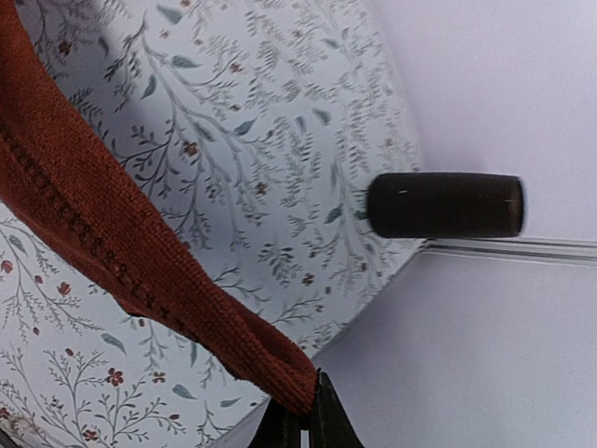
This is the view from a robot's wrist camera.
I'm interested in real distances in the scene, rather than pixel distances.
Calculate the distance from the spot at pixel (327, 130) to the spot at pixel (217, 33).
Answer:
It's about 184 millimetres.
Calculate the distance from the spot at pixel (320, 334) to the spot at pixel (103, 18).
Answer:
It's about 446 millimetres.
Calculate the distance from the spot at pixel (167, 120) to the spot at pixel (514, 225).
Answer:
It's about 379 millimetres.
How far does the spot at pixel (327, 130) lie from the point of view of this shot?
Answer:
399 millimetres or so.
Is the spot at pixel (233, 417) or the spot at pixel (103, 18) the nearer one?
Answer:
The spot at pixel (103, 18) is the nearer one.
